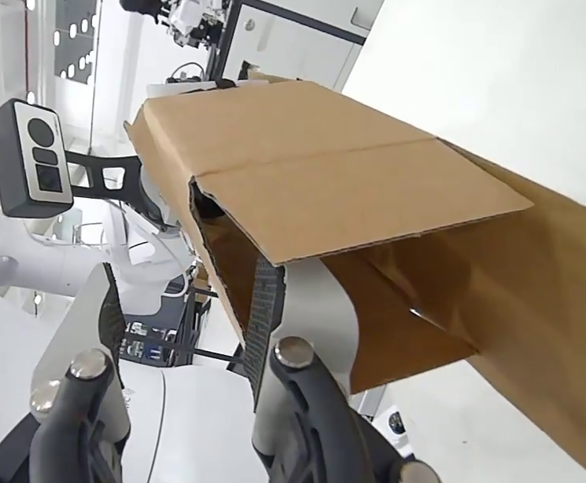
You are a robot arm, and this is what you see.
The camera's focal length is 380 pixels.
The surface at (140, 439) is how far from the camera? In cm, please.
The depth is 33.0 cm.
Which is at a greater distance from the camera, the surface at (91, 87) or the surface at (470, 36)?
It's the surface at (91, 87).
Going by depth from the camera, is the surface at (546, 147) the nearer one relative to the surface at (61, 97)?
Yes.
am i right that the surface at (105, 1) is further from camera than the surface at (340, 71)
Yes.
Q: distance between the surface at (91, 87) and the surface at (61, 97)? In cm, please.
Just about 56.7 cm.
